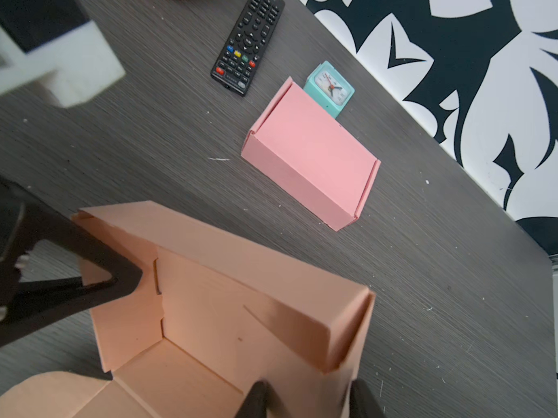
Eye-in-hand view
Of the pink box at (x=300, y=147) and the little clock, the fingers are closer to the pink box.
